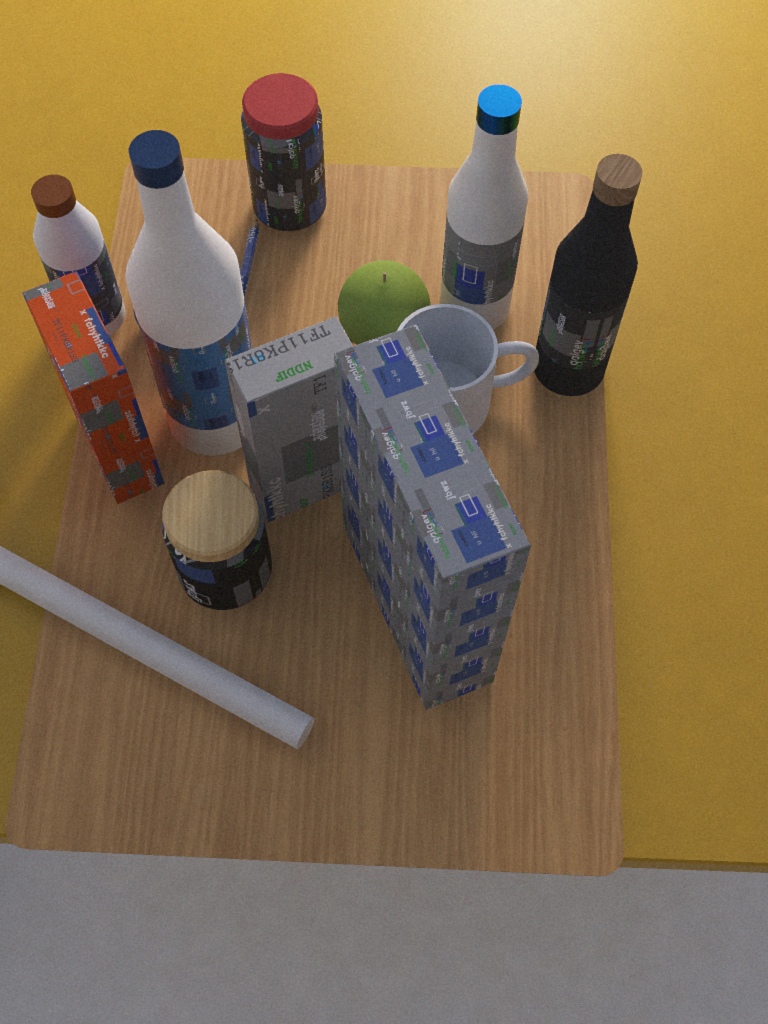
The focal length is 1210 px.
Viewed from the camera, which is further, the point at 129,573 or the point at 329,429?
the point at 129,573

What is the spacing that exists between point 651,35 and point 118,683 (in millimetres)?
799

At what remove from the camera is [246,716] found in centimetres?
84.6

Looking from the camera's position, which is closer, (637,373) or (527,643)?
(527,643)

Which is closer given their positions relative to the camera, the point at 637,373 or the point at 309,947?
the point at 637,373

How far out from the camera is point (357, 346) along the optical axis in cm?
72.1

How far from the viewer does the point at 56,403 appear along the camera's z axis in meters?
0.98

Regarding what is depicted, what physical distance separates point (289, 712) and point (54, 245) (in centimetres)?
39.0

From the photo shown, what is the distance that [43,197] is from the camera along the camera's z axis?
87.9 centimetres

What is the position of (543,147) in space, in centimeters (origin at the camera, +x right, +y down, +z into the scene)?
(14.6, -33.5, 110.8)

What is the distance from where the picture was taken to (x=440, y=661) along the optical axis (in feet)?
2.56

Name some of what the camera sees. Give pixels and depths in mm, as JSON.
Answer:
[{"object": "box", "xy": [290, 417], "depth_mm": 816}]

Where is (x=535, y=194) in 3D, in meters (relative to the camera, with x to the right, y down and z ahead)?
(0.136, -0.285, 1.081)

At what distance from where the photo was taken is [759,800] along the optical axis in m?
0.84

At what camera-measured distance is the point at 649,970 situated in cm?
167.1

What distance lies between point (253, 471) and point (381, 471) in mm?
204

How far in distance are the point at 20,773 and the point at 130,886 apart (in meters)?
0.94

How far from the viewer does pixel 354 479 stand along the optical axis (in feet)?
2.65
